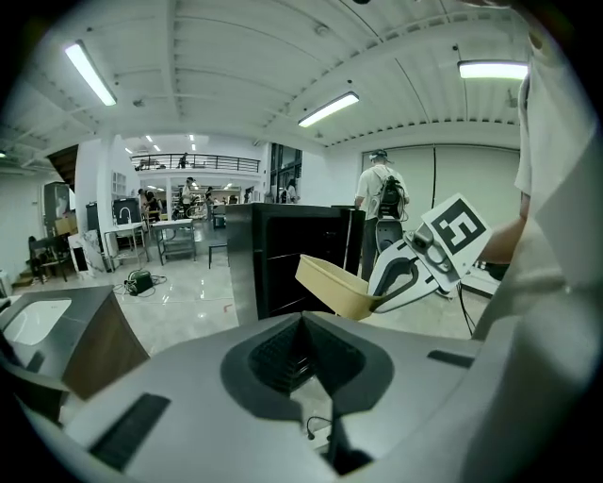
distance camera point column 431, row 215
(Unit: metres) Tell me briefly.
0.15 meters.
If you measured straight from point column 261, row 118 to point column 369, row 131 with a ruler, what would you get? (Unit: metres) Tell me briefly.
roughly 2.39 meters
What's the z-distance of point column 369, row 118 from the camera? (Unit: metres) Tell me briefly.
Roughly 2.08 meters from the viewpoint.
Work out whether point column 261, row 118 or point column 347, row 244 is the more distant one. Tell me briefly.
The farther one is point column 261, row 118.
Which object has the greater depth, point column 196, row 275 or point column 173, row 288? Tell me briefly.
Point column 196, row 275, I'd say.
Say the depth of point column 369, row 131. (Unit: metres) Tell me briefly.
I'd estimate 2.57 meters.
